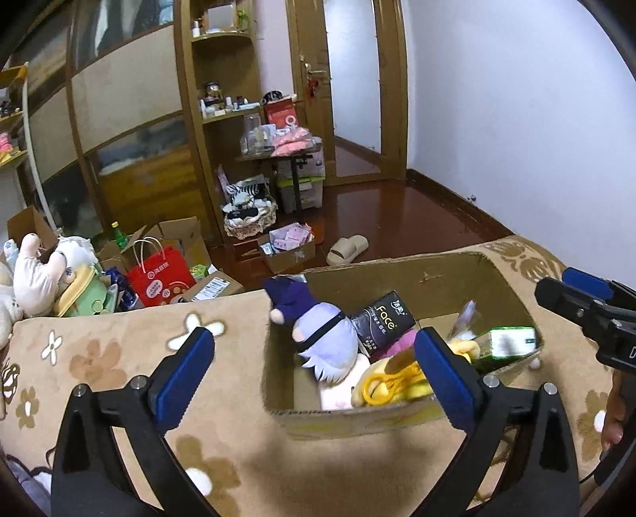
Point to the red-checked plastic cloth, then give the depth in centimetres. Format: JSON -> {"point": null, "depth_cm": null}
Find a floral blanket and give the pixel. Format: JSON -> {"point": [119, 358]}
